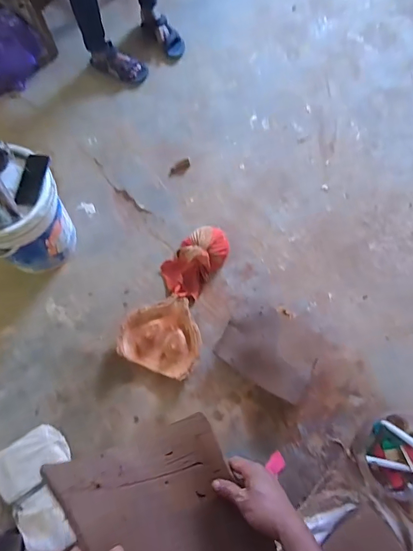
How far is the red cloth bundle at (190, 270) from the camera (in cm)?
137.7
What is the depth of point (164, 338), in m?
1.277
